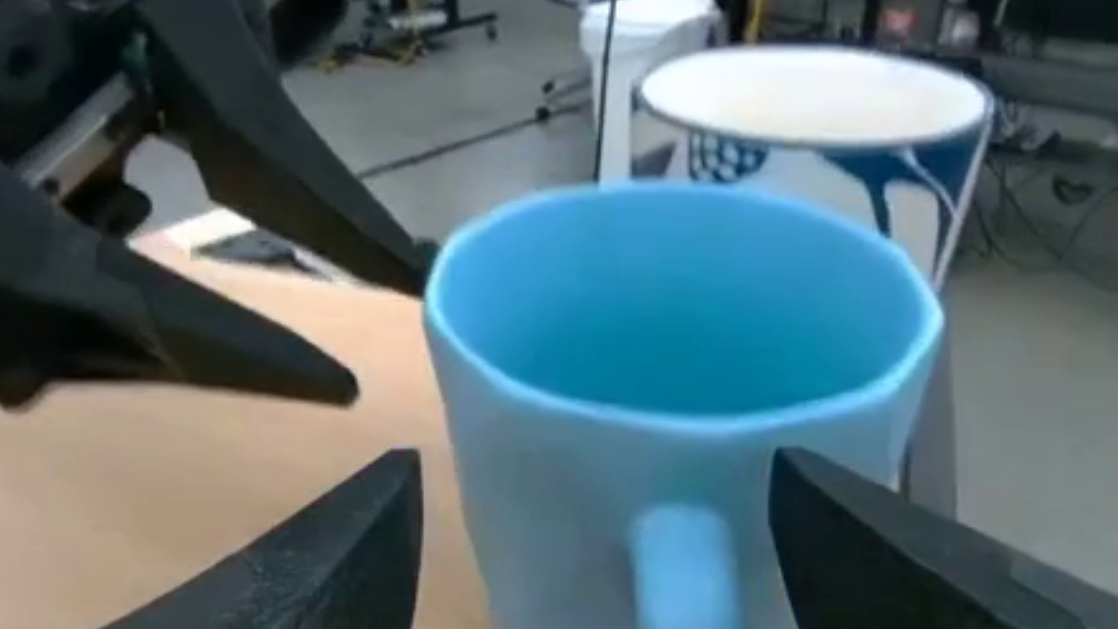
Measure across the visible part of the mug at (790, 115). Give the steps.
Physical span ≈ 8.2 cm
Opposite edges: (660, 66), (973, 186)
Span in pixels = sqrt((973 - 660)^2 + (186 - 66)^2) = 335 px
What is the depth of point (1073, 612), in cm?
6.3
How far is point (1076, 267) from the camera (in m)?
2.268
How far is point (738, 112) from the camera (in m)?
0.186
